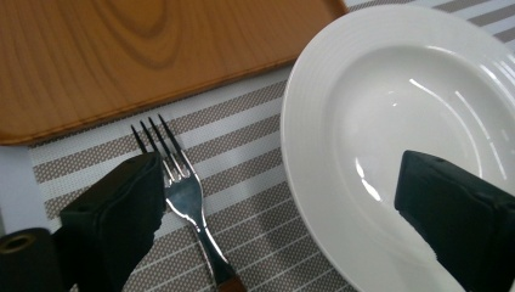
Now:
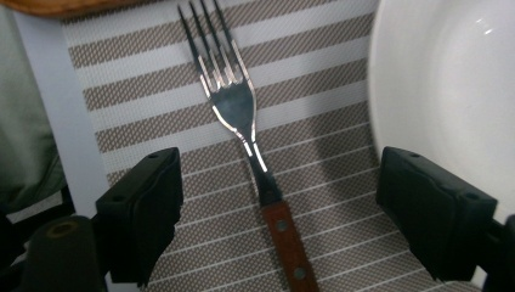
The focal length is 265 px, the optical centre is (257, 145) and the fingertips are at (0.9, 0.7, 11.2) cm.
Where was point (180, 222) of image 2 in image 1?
out of view
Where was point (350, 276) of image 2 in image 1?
out of view
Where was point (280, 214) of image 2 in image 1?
[234, 289]
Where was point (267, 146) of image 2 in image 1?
[217, 227]
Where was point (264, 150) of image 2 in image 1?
[214, 231]
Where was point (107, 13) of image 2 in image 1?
[71, 135]
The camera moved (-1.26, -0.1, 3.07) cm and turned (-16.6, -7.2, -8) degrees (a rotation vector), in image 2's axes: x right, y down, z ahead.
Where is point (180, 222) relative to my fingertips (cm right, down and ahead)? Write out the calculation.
Same point in image 1: out of view, so can't triangulate
Depth by eye ≈ 14.5 cm
Right of the camera = (x - centre x) × depth / focal length = (180 - 257) × 14.5 / 265 = -4.2 cm
Down from the camera = (y - centre y) × depth / focal length = (222 - 145) × 14.5 / 265 = 4.2 cm
From the fingertips = (right, down, depth) - fingertips = (-4.2, 4.2, 14.5) - (0.9, 0.7, 11.2) = (-5.1, 3.5, 3.3) cm
Between the fingers? no
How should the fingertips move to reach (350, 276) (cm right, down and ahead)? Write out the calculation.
Same point in image 1: out of view, so can't triangulate
Depth by eye ≈ 15.1 cm
Right of the camera = (x - centre x) × depth / focal length = (350 - 257) × 15.1 / 265 = 5.3 cm
Down from the camera = (y - centre y) × depth / focal length = (276 - 145) × 15.1 / 265 = 7.5 cm
From the fingertips = (right, down, depth) - fingertips = (5.3, 7.5, 15.1) - (0.9, 0.7, 11.2) = (4.4, 6.8, 3.9) cm
Between the fingers? no
